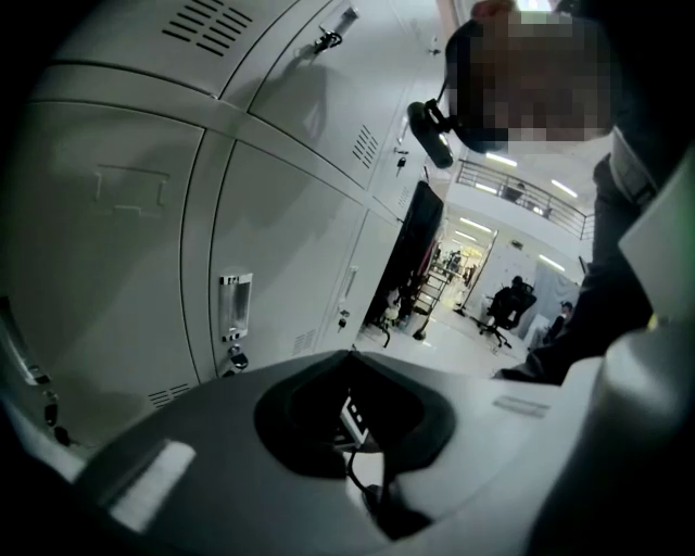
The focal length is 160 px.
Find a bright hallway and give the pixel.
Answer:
[457, 264]

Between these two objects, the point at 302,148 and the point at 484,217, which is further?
the point at 484,217

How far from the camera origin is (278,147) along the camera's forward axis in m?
0.145

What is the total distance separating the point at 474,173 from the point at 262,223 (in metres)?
5.626

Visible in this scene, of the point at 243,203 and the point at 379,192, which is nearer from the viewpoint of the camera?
the point at 243,203

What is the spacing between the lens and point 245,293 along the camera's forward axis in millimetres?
196

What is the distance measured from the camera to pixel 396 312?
1474 millimetres

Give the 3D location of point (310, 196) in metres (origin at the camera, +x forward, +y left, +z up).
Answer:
(0.214, 0.056, 0.114)

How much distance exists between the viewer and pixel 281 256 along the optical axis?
0.728 ft

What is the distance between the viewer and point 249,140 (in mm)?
118

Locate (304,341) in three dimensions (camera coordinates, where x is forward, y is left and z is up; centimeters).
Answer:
(37.7, 11.0, -16.0)

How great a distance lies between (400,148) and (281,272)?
0.411 meters

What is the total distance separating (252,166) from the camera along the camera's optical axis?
0.135m

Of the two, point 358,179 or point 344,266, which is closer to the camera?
point 358,179

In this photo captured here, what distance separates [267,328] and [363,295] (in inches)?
14.66

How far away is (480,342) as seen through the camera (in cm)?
227.7

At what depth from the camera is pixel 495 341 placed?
7.835 feet

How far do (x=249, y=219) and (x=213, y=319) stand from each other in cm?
13.1
